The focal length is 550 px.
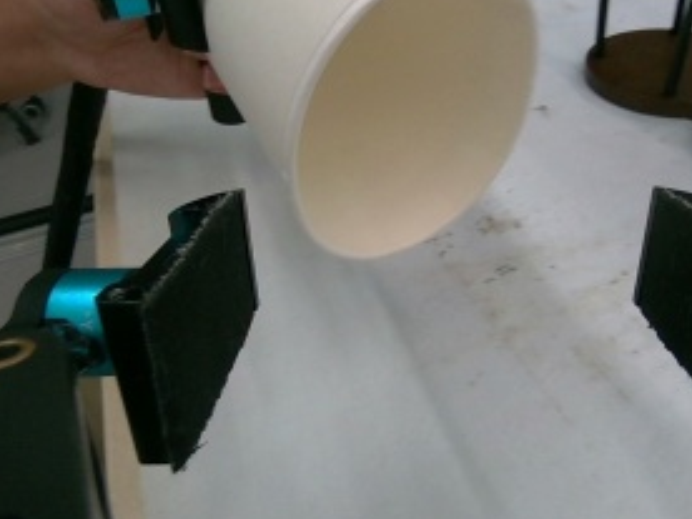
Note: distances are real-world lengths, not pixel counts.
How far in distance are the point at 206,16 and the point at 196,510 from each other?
0.501 feet

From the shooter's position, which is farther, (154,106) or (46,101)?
(46,101)

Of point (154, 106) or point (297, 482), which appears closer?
point (297, 482)

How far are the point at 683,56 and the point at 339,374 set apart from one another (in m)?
0.26

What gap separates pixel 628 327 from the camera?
20.4 centimetres

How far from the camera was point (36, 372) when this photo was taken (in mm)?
67

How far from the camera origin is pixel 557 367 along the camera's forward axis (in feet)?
0.65

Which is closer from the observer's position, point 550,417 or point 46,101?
point 550,417

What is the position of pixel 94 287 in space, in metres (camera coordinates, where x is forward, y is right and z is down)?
(0.086, -0.037, 0.004)

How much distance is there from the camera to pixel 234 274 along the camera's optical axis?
0.10 meters

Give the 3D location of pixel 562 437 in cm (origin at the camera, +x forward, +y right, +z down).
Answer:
(17.8, 7.4, 6.0)

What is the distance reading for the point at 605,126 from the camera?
306 mm

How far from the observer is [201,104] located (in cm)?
40.8

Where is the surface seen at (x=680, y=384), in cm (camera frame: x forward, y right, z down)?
(18.3, 12.0, 4.5)

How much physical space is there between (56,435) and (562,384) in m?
0.17

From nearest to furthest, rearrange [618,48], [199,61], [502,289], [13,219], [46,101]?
[502,289], [199,61], [618,48], [13,219], [46,101]

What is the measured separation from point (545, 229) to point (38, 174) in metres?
1.43

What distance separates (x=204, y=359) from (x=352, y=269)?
0.554ft

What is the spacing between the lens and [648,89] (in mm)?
312

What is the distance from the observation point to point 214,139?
365 mm

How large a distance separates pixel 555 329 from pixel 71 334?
0.18 metres

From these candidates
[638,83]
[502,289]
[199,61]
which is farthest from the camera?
[638,83]

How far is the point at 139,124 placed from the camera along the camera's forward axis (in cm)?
39.7
